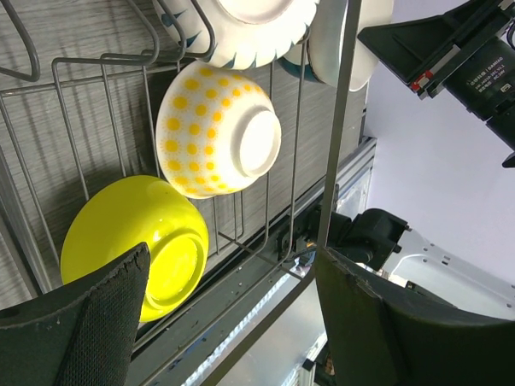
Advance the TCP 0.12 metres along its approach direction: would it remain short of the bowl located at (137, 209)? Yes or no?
No.
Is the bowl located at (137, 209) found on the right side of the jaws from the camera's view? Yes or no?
No.
